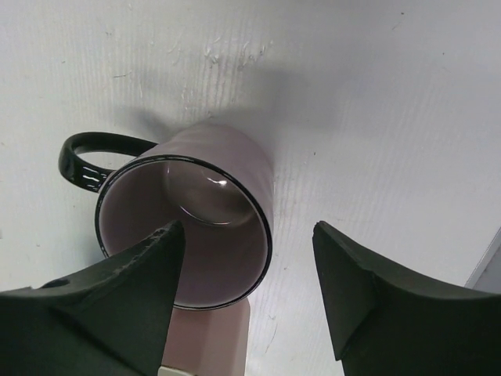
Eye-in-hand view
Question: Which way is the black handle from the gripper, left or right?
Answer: Left

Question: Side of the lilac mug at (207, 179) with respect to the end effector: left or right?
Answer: Left

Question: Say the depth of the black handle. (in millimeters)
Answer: 151 mm

